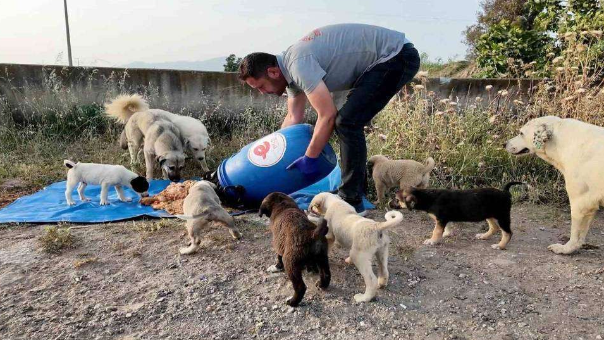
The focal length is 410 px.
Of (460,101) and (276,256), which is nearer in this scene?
(276,256)

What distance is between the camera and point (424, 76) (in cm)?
558

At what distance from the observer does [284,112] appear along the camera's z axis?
802 cm

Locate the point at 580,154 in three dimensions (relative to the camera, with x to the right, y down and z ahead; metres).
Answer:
(2.30, -0.13, 3.39)

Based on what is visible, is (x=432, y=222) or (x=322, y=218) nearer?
(x=322, y=218)

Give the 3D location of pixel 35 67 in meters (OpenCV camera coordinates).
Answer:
(-5.15, -1.98, 8.08)

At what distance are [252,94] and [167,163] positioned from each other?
10.6 ft

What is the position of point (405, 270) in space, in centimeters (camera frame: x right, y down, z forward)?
(86, 84, 346)

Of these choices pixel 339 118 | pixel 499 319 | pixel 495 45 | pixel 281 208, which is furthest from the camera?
pixel 495 45

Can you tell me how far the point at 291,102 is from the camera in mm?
4885

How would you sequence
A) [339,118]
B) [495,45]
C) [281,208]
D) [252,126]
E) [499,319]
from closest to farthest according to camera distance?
[499,319]
[281,208]
[339,118]
[252,126]
[495,45]

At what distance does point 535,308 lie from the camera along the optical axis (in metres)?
2.87

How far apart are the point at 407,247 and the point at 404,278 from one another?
605 mm

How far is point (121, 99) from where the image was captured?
268 inches

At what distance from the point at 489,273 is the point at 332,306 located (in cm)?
141

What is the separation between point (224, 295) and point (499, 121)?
4.76m

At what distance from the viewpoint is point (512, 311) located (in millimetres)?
2839

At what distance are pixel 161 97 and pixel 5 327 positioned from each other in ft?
20.8

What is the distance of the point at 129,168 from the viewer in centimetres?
655

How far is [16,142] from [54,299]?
552 cm

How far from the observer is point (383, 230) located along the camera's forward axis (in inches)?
114

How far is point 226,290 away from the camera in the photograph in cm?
313
